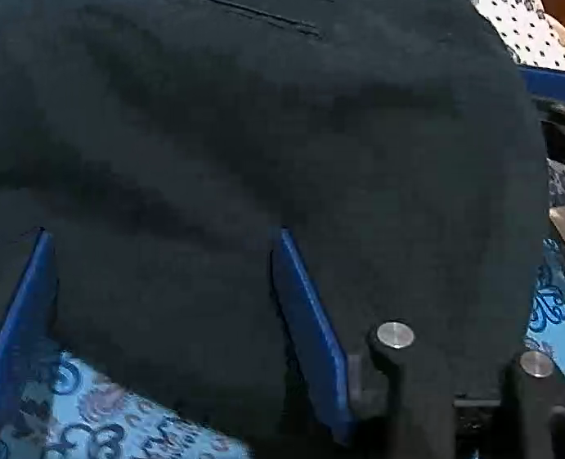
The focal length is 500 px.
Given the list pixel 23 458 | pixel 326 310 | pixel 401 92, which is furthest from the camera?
pixel 401 92

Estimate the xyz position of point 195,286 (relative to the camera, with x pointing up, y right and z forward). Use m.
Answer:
(-0.015, -0.022, 0.131)

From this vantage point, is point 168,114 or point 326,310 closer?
point 326,310

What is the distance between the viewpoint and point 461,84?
0.16m

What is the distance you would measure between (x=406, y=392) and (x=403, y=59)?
0.12 meters

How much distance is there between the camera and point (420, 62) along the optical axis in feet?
0.53

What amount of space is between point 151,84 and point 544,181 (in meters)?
0.13

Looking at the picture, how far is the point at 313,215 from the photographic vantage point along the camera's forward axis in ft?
0.47

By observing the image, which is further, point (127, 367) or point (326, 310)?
point (127, 367)

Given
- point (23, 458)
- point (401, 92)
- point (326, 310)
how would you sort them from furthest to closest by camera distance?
point (401, 92) → point (23, 458) → point (326, 310)

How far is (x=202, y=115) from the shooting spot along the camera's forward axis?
136mm

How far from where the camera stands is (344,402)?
0.08 metres

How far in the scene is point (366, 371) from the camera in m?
0.08

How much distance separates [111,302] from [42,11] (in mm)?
90

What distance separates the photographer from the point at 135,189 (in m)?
0.13

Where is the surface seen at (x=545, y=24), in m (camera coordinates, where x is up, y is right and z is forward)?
(0.180, 0.275, 0.425)

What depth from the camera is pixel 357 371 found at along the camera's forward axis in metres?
0.08

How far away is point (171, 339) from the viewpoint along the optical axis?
126 millimetres

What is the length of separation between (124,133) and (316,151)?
2.15 inches

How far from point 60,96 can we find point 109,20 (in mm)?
27

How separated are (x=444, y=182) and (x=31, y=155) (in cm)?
12.4

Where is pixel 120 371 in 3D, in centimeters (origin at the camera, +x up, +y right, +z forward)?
(-4.0, -4.1, 12.8)
